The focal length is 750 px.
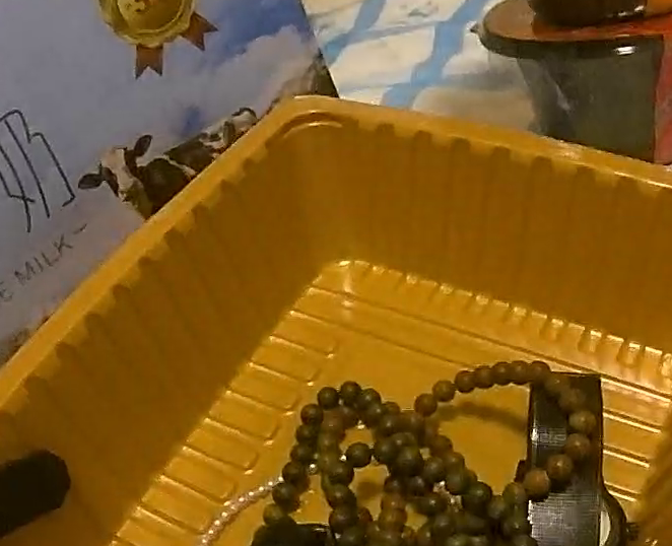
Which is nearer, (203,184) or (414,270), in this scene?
(203,184)

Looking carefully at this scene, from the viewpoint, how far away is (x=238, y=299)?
0.952ft

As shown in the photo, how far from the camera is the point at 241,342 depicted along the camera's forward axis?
29.3cm

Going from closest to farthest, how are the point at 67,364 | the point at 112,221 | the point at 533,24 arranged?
the point at 67,364 < the point at 112,221 < the point at 533,24

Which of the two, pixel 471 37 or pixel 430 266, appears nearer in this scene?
pixel 430 266

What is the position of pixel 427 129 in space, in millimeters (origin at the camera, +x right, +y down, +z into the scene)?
(34, -55, 281)

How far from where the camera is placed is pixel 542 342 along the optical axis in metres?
0.281

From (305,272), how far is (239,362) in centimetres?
5.0

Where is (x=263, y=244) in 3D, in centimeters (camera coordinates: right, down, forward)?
(-2.9, -1.2, 29.9)

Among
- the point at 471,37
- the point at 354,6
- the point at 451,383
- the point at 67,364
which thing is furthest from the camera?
the point at 354,6

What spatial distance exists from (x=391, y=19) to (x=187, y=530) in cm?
55.4

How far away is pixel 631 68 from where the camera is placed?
0.331 meters

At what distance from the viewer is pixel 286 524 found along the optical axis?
0.223 meters

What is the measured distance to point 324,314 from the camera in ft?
1.020

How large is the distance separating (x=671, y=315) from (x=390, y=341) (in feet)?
0.355

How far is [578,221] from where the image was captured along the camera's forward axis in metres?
0.265

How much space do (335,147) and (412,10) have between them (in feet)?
1.437

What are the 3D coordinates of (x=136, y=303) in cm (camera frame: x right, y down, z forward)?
(-6.7, 0.9, 25.1)

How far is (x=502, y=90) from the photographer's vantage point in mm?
491

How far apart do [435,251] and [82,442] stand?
155mm

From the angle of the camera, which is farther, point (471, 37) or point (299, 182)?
point (471, 37)

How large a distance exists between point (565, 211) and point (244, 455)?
0.479ft

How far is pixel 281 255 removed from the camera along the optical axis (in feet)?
1.011
